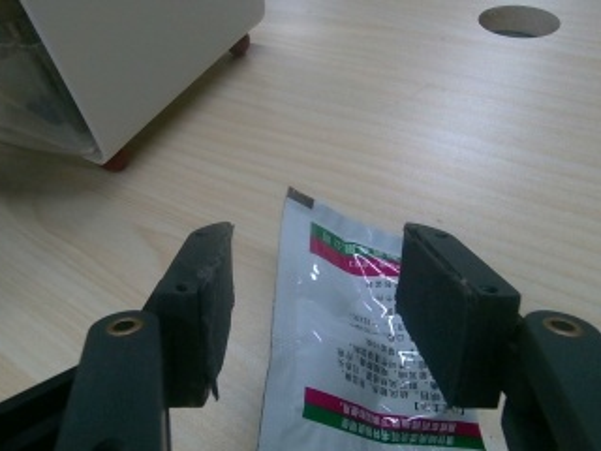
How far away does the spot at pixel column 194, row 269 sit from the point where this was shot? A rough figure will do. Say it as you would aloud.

seventy-seven millimetres

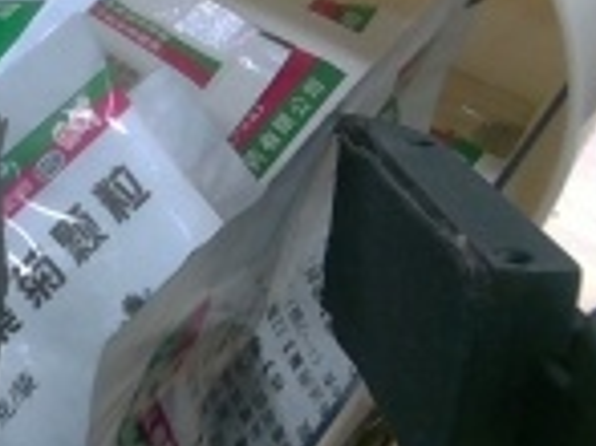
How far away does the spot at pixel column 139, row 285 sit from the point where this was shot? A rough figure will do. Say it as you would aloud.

one hundred twenty-nine millimetres

